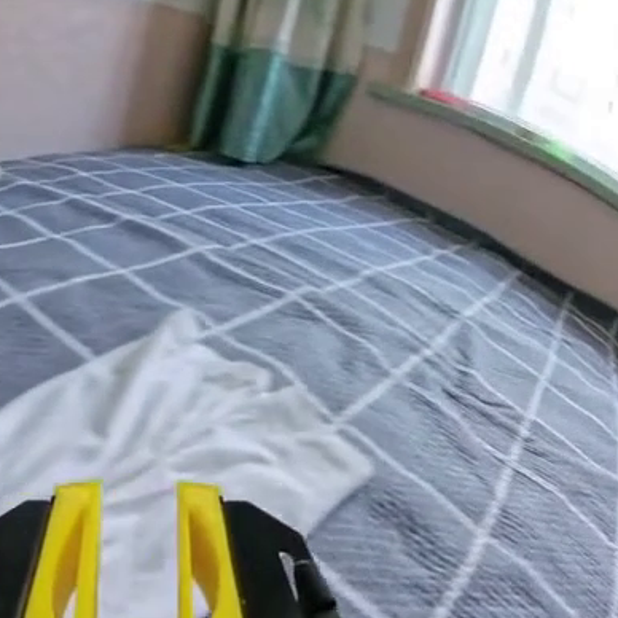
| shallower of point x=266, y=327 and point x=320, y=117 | Point x=266, y=327. |
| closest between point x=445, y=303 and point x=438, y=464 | Point x=438, y=464. |
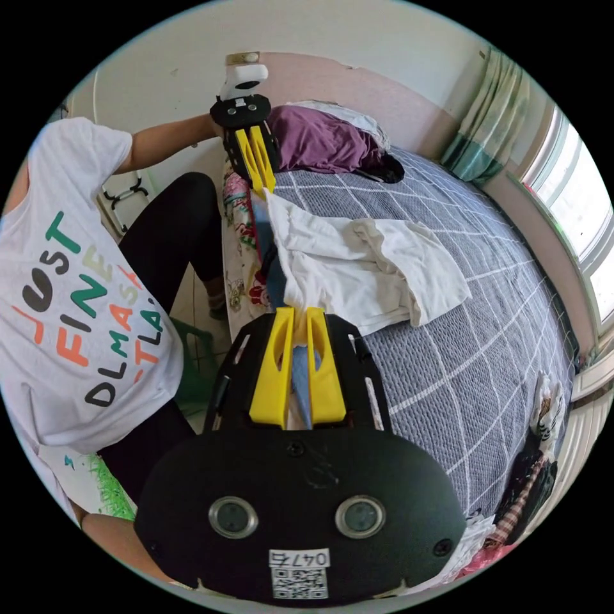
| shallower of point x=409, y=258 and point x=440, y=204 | Point x=409, y=258. |
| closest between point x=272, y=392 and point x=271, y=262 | Point x=272, y=392. |
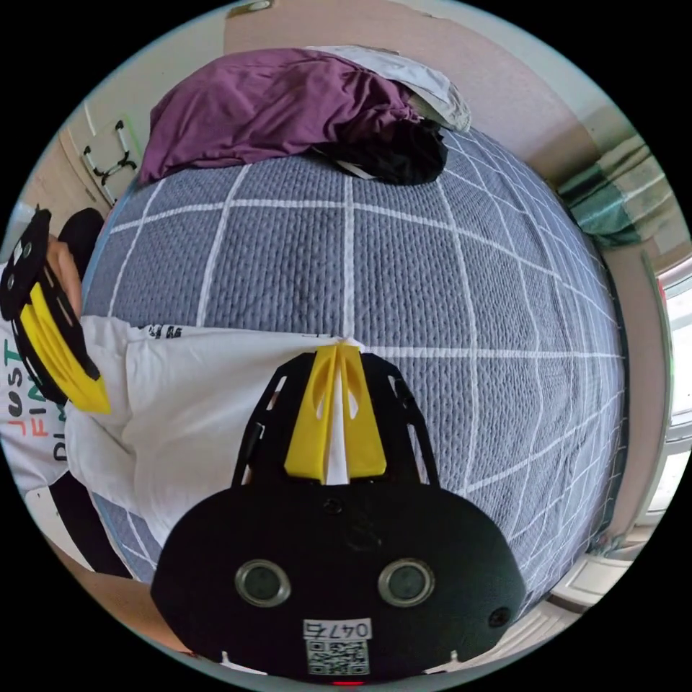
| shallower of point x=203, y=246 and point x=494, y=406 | Point x=203, y=246. |
